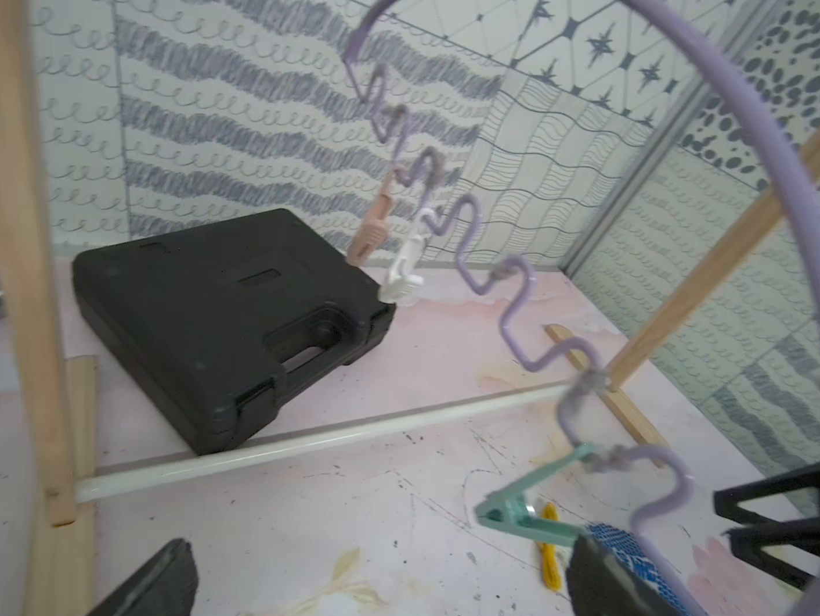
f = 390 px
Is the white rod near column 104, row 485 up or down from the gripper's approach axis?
Down
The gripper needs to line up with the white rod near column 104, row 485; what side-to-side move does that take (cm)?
Left: 17.1 cm
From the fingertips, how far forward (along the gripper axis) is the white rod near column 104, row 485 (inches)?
About 4.6 in
